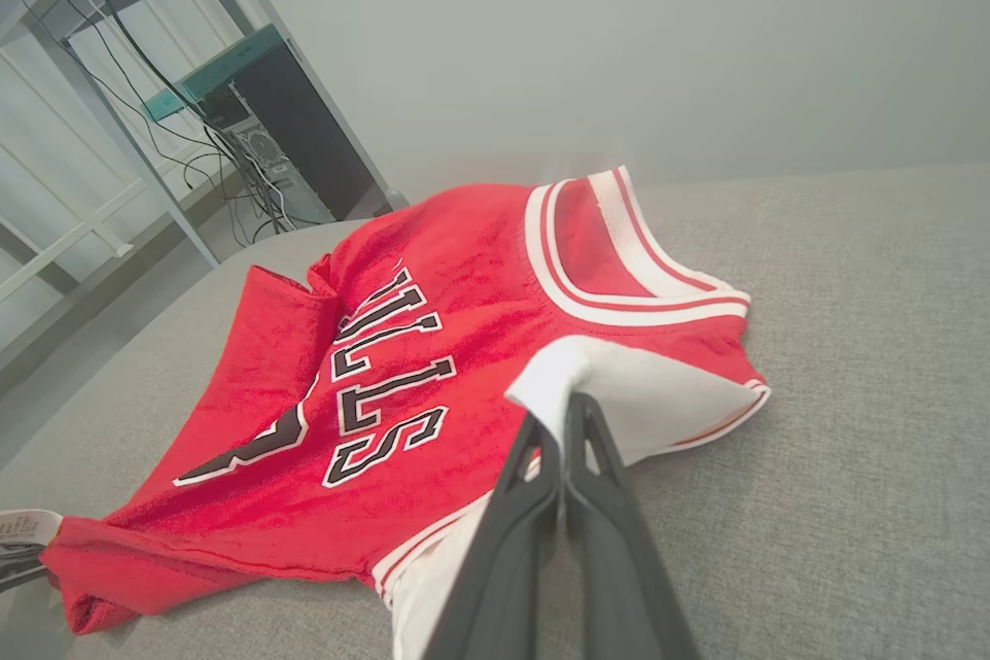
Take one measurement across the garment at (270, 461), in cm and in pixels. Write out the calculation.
True span ≈ 35.6 cm
Endpoints: (52, 575), (668, 257)
Span in pixels = √((668 − 52)² + (575 − 257)²) = 693 px
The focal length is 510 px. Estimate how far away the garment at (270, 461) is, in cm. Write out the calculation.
Distance = focal length × true span / span in pixels = 510 × 35.6 / 693 = 26.2 cm
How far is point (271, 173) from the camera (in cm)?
121.3
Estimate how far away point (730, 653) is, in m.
0.150
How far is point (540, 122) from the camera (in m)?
0.671
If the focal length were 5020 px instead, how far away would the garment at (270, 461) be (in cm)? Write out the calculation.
Distance = focal length × true span / span in pixels = 5020 × 35.6 / 693 = 257.9 cm
